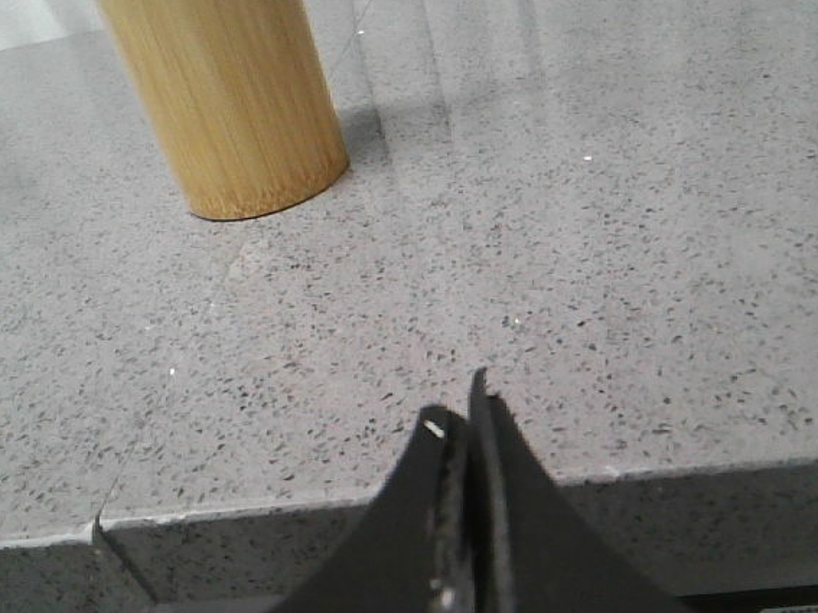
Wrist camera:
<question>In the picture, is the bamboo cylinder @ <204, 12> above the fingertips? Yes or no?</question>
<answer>Yes.</answer>
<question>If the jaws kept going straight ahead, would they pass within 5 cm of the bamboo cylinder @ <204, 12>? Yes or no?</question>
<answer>No.</answer>
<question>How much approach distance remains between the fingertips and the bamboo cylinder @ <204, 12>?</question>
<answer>18.9 cm.</answer>
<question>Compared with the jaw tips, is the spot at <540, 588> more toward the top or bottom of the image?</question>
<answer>Bottom.</answer>
